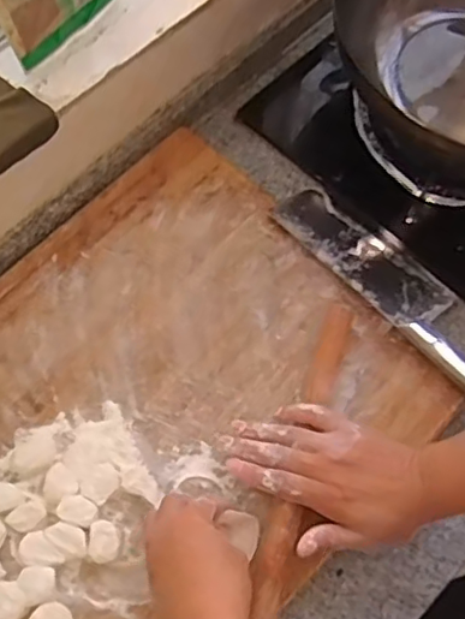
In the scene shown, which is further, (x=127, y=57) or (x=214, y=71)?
(x=214, y=71)

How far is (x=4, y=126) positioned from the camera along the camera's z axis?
1.853 feet

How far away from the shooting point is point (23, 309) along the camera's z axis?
63.5 cm

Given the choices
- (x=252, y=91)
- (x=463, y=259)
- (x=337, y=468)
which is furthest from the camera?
(x=252, y=91)

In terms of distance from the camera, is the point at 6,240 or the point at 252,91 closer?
the point at 6,240

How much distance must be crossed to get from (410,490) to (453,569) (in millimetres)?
116

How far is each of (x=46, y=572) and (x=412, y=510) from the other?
0.293 metres

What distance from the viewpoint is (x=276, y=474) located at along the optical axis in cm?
55.9

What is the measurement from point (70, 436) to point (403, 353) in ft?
1.016

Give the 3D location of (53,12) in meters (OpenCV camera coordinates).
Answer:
(-0.154, -0.253, 0.581)

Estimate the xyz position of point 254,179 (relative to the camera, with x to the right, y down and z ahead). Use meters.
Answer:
(0.020, -0.135, 0.731)

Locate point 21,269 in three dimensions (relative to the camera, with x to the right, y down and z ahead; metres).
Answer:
(-0.207, -0.039, 0.655)

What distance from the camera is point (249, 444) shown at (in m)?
0.576

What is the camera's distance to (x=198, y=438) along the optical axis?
0.605 m

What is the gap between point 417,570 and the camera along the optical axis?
0.600 meters

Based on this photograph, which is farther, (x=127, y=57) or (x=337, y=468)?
(x=127, y=57)

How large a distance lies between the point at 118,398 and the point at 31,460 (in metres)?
0.094

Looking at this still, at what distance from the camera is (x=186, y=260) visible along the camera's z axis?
667mm

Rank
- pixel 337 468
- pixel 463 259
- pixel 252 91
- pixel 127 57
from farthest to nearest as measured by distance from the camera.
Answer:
pixel 252 91
pixel 463 259
pixel 127 57
pixel 337 468

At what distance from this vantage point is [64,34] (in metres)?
0.603

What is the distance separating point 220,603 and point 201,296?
0.943ft

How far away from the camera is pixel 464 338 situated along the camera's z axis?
0.687 meters

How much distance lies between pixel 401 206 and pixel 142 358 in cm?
30.8
